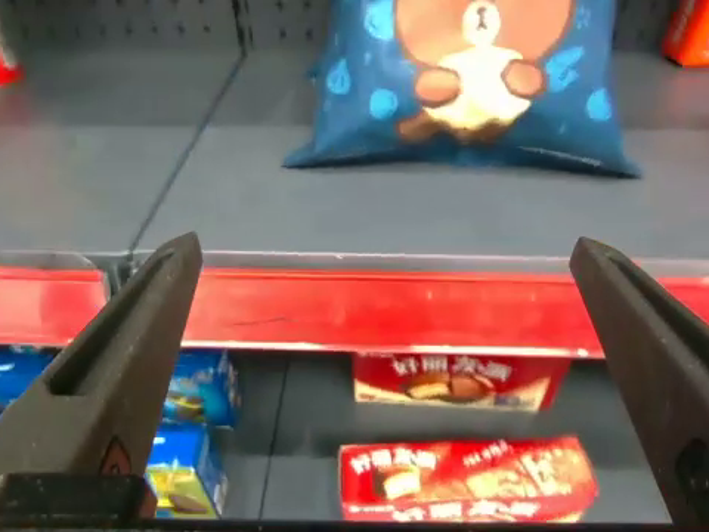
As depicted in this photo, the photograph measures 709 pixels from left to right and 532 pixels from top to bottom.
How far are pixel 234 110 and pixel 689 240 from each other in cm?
30.5

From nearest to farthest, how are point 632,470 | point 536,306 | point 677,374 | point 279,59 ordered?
point 677,374, point 536,306, point 279,59, point 632,470

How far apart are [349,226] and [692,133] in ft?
0.854

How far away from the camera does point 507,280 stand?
0.770 ft

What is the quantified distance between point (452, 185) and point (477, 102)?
4.8 centimetres

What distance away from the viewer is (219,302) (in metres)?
0.241

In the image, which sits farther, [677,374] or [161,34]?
[161,34]

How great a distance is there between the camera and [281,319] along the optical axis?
24.5 cm

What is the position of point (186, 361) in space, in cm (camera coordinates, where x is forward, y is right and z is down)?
(55.7, -19.3, 11.0)

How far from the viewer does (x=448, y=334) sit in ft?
0.805

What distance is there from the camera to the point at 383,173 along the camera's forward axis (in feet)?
0.968

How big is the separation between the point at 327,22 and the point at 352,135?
0.232 meters

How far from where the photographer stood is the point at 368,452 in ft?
1.656

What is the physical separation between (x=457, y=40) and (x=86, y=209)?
0.226 meters

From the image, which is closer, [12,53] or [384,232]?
[384,232]

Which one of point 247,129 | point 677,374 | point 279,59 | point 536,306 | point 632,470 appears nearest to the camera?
point 677,374

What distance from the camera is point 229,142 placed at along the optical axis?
325mm

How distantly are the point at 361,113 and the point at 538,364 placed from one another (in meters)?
0.447

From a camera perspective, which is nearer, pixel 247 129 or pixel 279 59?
pixel 247 129

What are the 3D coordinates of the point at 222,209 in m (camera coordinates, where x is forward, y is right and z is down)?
(0.268, -0.073, -0.032)

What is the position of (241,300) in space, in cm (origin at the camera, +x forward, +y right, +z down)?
(24.1, -5.6, 1.7)

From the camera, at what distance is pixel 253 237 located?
0.815ft

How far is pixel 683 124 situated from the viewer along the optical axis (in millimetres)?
344
